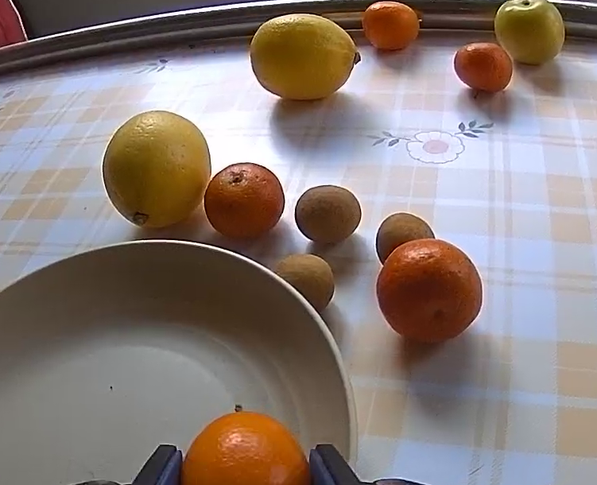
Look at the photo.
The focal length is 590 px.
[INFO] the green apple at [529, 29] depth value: 342 millimetres
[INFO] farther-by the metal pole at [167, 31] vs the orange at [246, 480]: 351 millimetres
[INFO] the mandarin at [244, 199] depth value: 268 millimetres
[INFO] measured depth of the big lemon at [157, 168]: 269 millimetres
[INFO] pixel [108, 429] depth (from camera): 215 millimetres
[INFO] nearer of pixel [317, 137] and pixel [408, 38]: pixel [317, 137]
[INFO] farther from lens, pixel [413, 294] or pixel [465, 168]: pixel [465, 168]
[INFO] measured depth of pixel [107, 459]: 205 millimetres
